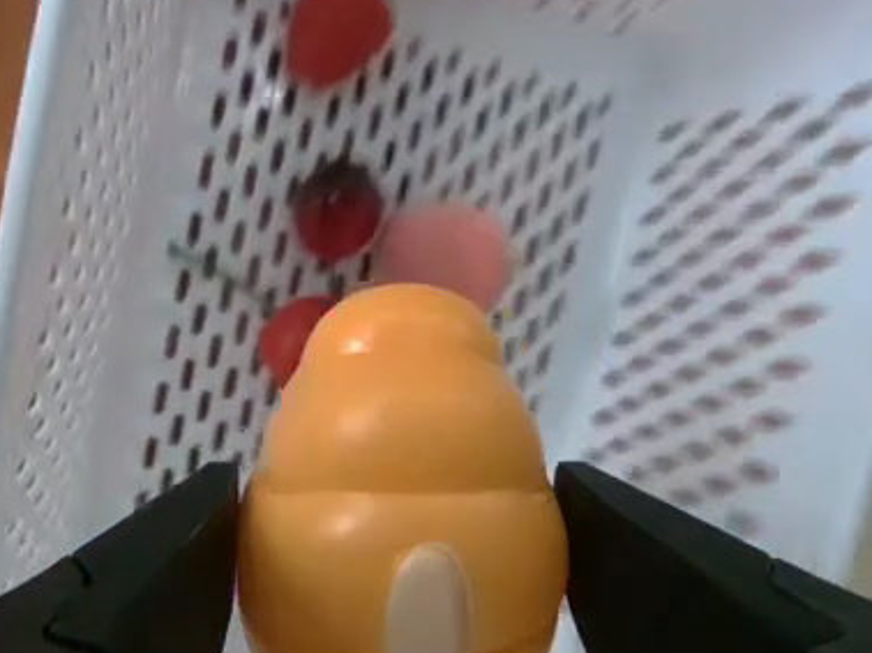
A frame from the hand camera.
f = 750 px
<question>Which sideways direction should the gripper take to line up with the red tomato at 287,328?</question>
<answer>left</answer>
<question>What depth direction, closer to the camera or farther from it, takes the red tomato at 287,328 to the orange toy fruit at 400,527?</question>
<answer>closer</answer>
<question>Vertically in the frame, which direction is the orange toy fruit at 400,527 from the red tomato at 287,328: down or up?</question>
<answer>down</answer>
